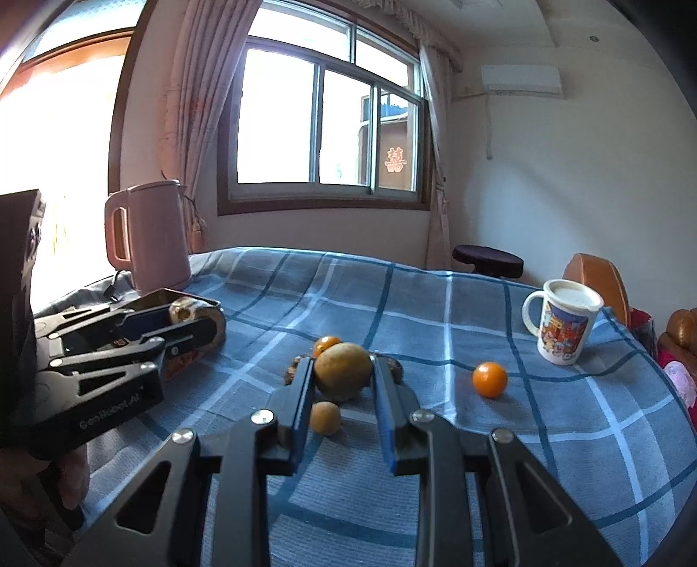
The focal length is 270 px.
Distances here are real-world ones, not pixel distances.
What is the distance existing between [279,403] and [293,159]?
163.6cm

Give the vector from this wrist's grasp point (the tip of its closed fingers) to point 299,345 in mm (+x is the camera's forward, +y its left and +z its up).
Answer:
(187, 50, -20)

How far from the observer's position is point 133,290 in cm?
46.9

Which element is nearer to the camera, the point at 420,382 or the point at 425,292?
the point at 420,382

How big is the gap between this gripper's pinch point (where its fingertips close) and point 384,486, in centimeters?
10.1

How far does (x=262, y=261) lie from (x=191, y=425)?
1.255 ft

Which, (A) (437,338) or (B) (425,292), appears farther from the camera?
(B) (425,292)

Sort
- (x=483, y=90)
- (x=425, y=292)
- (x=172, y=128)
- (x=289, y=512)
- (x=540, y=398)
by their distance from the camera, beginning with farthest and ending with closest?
(x=483, y=90) → (x=172, y=128) → (x=425, y=292) → (x=540, y=398) → (x=289, y=512)

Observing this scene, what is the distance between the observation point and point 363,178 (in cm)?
185.7

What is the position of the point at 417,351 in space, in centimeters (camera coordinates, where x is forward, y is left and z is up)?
(31.4, -9.5, -6.5)

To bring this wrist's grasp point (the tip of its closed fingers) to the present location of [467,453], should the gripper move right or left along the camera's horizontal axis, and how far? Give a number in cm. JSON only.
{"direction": "right", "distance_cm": 3.7}

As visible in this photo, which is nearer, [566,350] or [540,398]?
[540,398]

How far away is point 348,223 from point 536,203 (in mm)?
1711

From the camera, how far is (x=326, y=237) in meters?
1.657

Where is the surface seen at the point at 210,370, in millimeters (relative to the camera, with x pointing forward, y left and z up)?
(260, 142, -79)

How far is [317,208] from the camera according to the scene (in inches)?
60.56

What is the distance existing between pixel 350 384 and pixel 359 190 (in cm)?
190.6

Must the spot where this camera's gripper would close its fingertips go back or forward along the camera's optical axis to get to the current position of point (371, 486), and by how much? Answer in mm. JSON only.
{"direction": "forward", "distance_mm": 22}

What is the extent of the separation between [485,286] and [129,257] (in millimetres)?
693

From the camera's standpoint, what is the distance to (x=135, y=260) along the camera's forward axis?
422 millimetres

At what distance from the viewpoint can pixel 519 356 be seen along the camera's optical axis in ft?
0.981

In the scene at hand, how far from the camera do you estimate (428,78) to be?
64.50 inches

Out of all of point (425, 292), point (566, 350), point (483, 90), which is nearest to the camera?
point (566, 350)

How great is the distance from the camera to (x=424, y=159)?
83.80 inches

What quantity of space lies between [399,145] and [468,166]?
74.6 centimetres

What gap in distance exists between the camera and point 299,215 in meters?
1.475

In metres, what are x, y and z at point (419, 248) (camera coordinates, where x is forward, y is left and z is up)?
(2.384, -0.742, 0.469)
